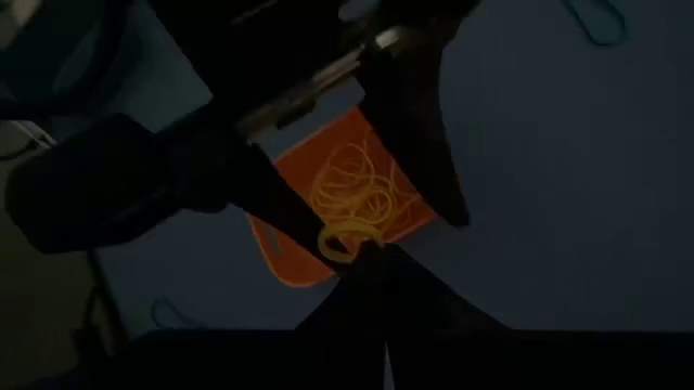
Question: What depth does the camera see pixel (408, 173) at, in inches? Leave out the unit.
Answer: 5.9

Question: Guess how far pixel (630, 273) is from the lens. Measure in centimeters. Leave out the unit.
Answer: 25.5

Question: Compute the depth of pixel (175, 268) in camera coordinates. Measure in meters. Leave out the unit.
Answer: 0.372

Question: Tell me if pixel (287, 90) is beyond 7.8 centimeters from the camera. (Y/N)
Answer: Y

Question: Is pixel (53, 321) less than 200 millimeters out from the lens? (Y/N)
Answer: N

